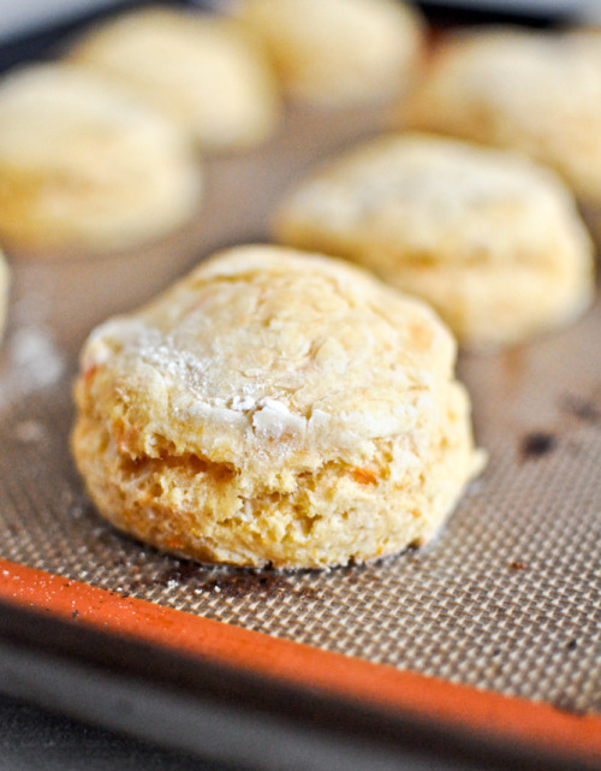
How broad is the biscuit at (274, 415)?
6.1 centimeters
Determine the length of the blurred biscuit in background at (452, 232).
6.4 centimeters
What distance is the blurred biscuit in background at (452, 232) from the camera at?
28.6 centimeters
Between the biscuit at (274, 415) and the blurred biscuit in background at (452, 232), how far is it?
9.0 centimeters
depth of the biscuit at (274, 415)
21.0 centimeters
